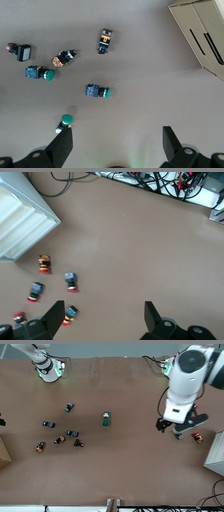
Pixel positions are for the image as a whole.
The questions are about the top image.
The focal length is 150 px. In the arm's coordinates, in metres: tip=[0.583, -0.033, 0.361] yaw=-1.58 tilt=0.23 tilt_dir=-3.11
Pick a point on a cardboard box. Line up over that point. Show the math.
Cardboard box: at (222, 29)
Going straight down, the gripper lands at: (122, 53)
Offset right in the image ≈ 0.174 m
Offset up in the image ≈ 0.093 m
Image right, in the arm's axes = (cos(yaw), sin(yaw)) = (cos(-1.58), sin(-1.58)) = (-0.009, -1.000)
Image up, in the arm's axes = (-sin(yaw), cos(yaw)) = (1.000, -0.009)
Move = offset right × image right + offset up × image up = 0.174 × (-0.009, -1.000) + 0.093 × (1.000, -0.009) = (0.091, -0.175) m
New position = tip + move = (0.583, -0.033) + (0.091, -0.175) = (0.674, -0.208) m
Distance to move = √(0.091² + (-0.175)²) = 0.197 m
Already lined up (within 0.02 m)? 0.197 ≥ 0.02, so no
